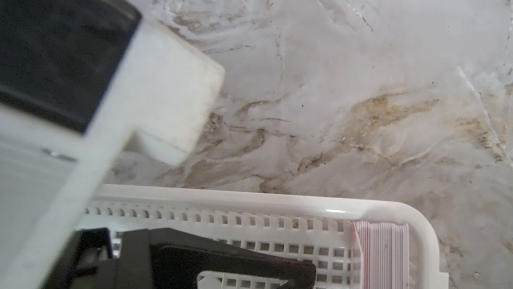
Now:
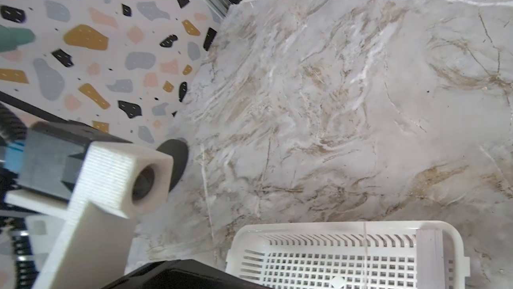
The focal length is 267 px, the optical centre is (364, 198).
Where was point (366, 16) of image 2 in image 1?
out of view
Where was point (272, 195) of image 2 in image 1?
hidden
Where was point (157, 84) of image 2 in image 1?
out of view
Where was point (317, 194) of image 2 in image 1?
hidden
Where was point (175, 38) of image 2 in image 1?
out of view
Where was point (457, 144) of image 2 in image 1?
[424, 61]
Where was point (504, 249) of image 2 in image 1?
[483, 241]
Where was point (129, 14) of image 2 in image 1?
out of view
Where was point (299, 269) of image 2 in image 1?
hidden
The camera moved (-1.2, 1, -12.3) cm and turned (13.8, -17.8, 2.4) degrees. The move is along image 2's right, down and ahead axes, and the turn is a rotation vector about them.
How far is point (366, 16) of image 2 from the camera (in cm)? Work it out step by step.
Match in image 1: out of view, so can't triangulate
Depth by eye ≈ 42.7 cm
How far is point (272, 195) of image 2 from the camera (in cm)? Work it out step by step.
Match in image 1: hidden, so can't triangulate
Depth by eye ≈ 38.6 cm
